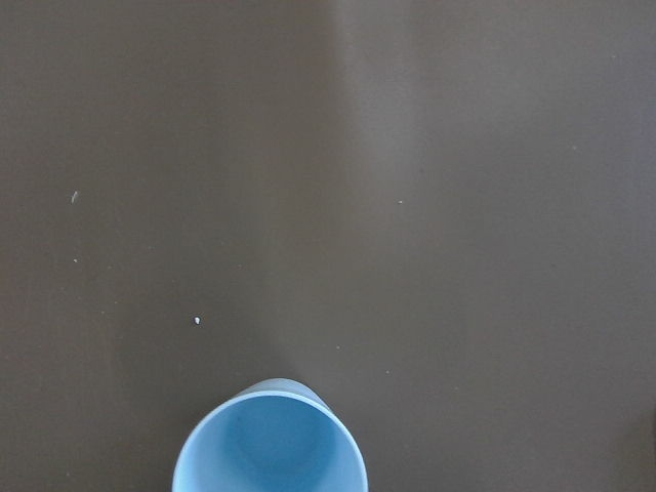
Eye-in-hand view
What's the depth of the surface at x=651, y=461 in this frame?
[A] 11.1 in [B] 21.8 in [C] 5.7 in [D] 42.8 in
[A] 11.1 in
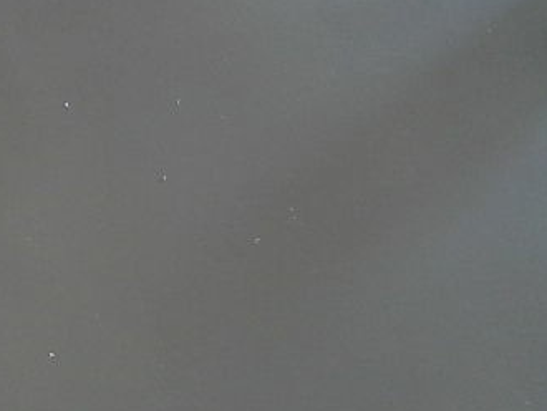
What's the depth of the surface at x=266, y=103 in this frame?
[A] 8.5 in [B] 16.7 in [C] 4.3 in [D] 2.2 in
[B] 16.7 in
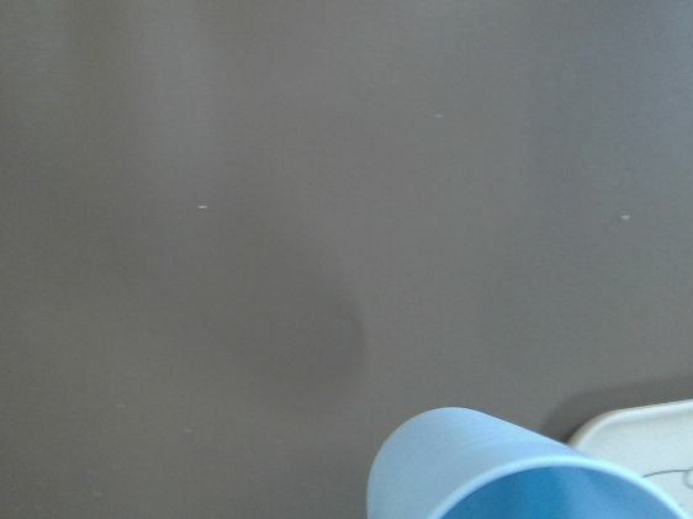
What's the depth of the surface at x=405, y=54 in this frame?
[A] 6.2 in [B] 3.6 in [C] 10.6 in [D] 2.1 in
[C] 10.6 in
